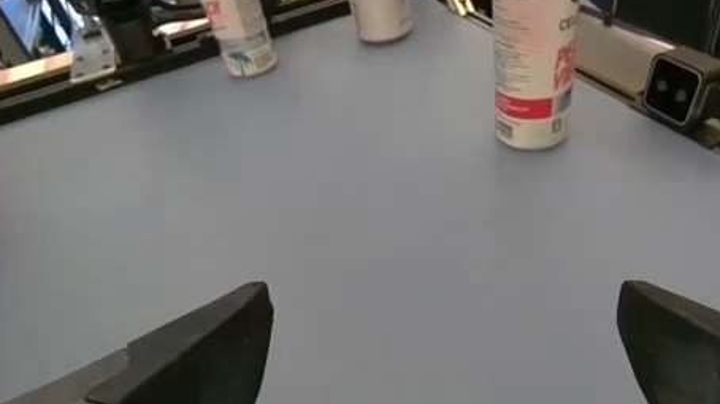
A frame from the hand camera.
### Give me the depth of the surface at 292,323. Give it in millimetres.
333 millimetres

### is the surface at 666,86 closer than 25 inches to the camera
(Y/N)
Y

